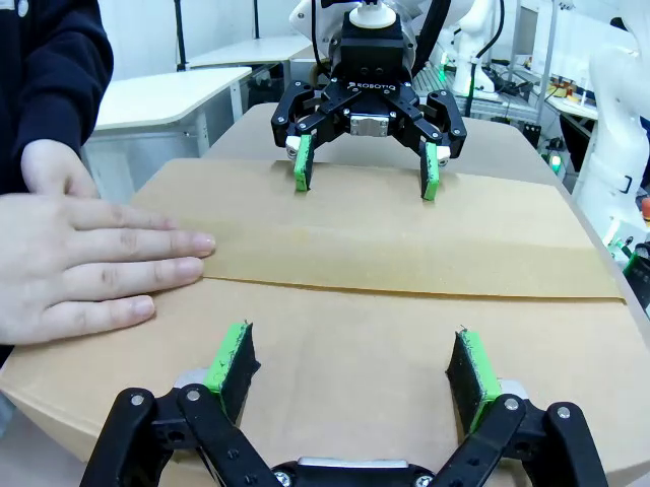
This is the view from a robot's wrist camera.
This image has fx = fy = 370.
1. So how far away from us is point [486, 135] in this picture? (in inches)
24.6
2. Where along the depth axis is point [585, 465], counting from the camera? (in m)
0.064
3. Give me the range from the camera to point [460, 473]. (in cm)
7.1
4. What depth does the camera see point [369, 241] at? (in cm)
22.0
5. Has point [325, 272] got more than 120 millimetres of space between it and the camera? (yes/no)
Yes.
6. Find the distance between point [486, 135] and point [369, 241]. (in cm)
53.5
